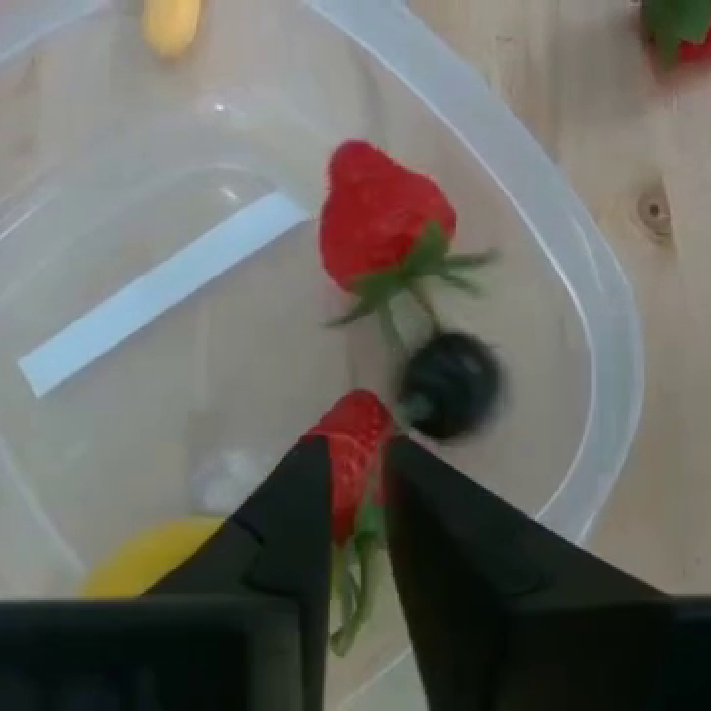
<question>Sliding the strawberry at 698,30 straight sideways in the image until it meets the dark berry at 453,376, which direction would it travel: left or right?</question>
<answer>left</answer>
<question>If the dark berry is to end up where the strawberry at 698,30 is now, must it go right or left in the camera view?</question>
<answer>right</answer>
